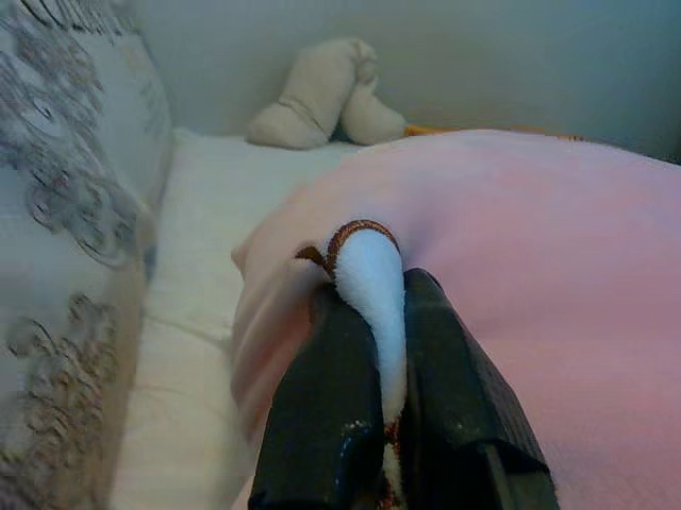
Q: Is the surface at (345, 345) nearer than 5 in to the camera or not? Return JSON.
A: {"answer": true}
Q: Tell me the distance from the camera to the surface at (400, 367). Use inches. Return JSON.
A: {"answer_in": 2.6}
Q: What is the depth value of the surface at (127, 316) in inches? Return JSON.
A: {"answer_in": 14.6}
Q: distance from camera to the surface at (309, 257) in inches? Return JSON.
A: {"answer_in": 3.4}
